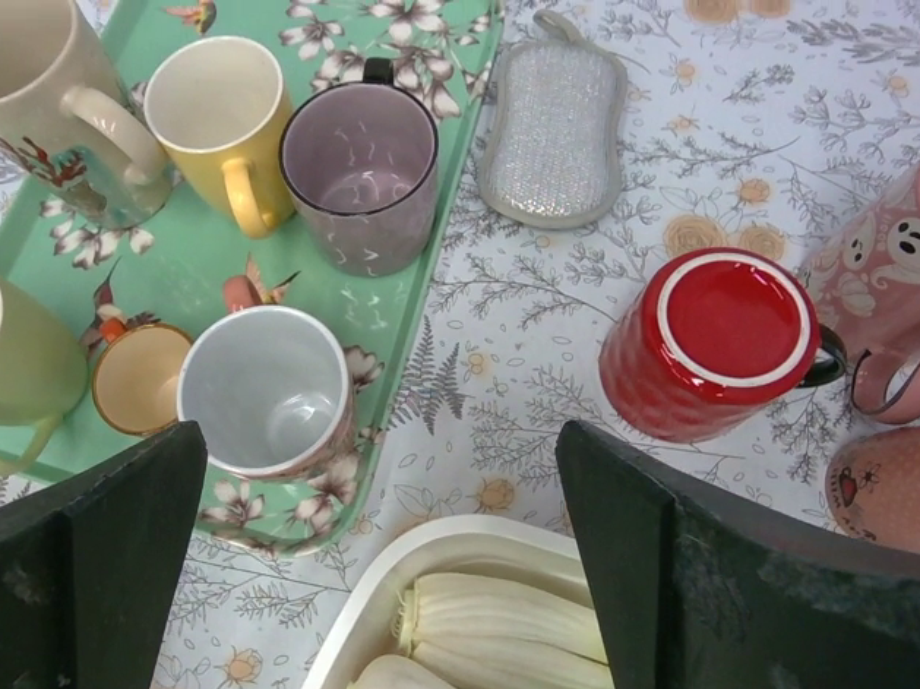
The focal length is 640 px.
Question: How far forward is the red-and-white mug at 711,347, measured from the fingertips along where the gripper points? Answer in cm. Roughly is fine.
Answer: approximately 11 centimeters

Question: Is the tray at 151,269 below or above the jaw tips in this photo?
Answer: above

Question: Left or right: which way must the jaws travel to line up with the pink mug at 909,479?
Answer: right

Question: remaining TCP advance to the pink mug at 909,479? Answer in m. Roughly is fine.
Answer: approximately 0.06 meters

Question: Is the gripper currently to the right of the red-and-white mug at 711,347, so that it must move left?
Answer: no

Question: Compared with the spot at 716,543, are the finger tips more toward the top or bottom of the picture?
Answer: top

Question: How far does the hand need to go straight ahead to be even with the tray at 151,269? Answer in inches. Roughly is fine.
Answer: approximately 10 inches

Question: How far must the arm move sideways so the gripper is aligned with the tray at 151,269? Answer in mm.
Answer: left: 161 millimeters

